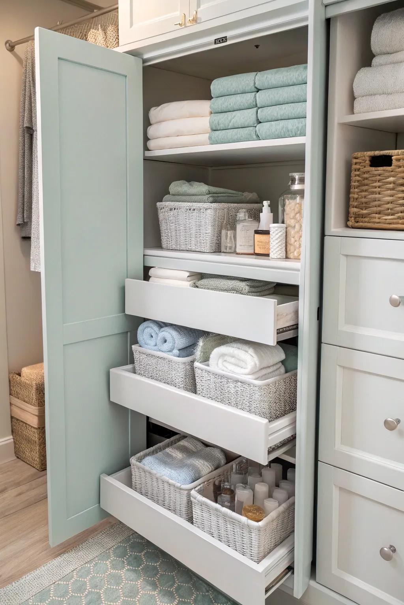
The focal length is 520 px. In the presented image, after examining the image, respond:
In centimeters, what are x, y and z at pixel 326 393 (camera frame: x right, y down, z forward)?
(35, 25, 146)

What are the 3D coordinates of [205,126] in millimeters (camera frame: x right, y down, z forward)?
(12, -578, 1715)

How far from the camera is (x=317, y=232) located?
1.41 meters

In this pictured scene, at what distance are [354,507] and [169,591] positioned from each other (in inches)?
26.5

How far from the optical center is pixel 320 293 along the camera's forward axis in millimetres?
1463

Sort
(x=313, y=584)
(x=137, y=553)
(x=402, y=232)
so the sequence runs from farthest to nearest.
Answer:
1. (x=137, y=553)
2. (x=313, y=584)
3. (x=402, y=232)

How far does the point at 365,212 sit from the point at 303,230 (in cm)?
16

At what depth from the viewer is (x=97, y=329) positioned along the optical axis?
1847mm

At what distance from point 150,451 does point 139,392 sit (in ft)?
0.93

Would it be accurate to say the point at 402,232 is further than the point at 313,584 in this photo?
No

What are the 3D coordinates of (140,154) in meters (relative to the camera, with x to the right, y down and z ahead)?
(-0.22, -0.54, 1.89)

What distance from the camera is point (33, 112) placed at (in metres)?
2.30

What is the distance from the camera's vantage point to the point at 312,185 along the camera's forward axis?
1.37 meters

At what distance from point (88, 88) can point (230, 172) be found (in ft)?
2.27

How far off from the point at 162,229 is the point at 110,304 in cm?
34

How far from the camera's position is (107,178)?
1800mm

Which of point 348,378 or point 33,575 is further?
point 33,575

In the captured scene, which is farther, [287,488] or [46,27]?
[46,27]

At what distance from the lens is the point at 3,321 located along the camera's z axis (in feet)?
7.98

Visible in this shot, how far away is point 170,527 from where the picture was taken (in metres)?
1.65

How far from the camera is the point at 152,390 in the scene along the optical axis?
1.76 meters

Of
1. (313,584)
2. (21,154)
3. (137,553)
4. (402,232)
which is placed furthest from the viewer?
(21,154)

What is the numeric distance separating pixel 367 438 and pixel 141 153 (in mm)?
1228
